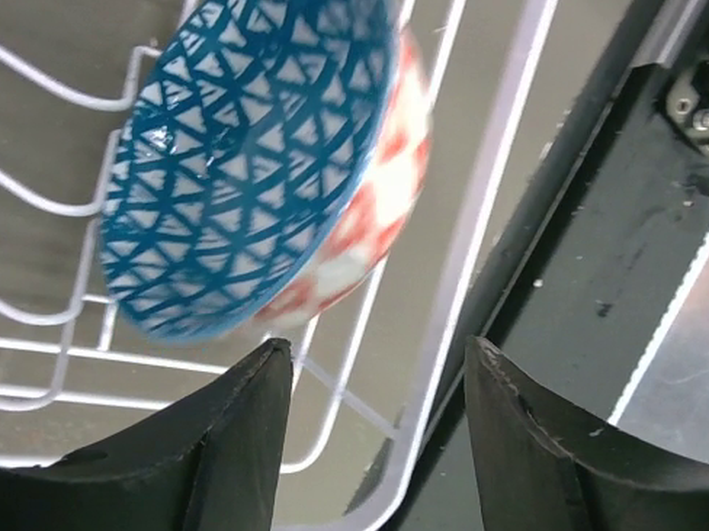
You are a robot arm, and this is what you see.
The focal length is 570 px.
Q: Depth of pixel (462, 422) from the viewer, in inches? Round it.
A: Pixel (462, 422) sits about 13 in away.
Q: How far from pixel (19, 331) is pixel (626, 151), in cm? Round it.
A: 33 cm
